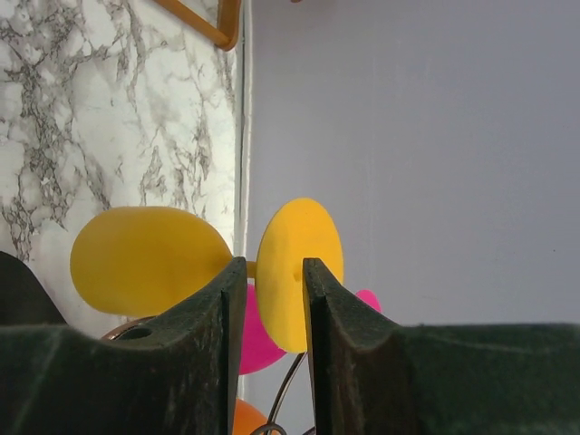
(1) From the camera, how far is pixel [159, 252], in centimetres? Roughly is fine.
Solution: 21 centimetres
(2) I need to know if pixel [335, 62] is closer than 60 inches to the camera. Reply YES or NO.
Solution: YES
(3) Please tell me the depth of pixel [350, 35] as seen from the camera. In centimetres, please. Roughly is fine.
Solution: 57 centimetres
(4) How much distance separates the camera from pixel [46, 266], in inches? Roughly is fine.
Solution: 15 inches
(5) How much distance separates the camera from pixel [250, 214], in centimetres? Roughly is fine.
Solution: 67 centimetres
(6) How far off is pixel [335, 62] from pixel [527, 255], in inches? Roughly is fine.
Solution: 16 inches
